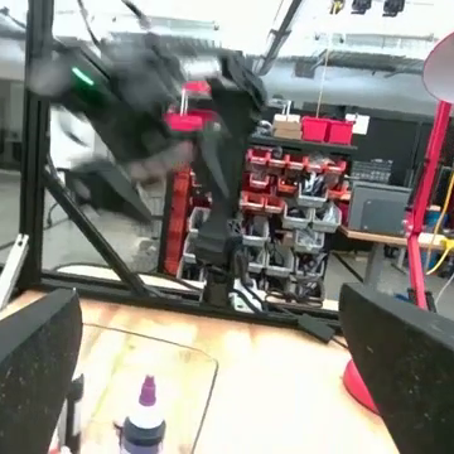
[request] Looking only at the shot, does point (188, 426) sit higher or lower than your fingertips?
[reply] Lower
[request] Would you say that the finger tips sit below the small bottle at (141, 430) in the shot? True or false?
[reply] False
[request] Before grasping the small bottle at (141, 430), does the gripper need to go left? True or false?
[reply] True
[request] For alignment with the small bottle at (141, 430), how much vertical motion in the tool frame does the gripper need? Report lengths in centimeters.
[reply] Down: 20.0 centimetres
